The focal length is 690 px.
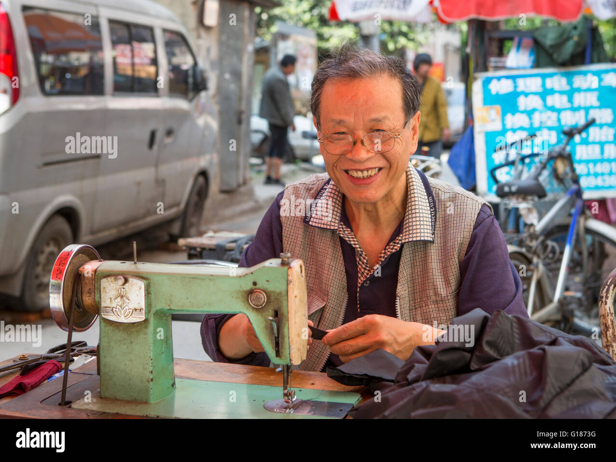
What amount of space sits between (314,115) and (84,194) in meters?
3.08

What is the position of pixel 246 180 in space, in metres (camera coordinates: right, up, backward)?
(-0.86, 0.70, -9.54)

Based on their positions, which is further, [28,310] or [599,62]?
[599,62]

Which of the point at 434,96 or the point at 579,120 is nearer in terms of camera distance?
the point at 579,120

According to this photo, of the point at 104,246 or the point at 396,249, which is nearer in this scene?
the point at 396,249

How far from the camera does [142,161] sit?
540 cm

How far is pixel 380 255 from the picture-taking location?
194cm

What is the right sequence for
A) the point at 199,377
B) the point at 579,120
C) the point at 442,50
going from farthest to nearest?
the point at 442,50 → the point at 579,120 → the point at 199,377

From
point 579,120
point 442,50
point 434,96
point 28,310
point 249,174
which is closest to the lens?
point 28,310

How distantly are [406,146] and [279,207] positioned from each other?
42 centimetres

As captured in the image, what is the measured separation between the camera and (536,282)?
3.83 m

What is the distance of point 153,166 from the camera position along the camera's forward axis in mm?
5617

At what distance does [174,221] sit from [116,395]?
5.31 m

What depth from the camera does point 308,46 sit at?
46.0ft

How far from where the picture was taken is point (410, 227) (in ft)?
6.21

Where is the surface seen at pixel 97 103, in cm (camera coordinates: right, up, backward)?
(-145, 88, -470)

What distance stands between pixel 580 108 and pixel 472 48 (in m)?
0.99

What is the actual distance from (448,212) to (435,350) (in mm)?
646

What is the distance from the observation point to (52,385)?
5.19 feet

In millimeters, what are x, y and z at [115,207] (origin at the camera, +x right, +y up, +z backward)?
(-1426, 173, -5066)

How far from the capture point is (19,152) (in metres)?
3.87

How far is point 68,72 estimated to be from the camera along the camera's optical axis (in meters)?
4.39

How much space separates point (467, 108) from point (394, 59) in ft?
13.5
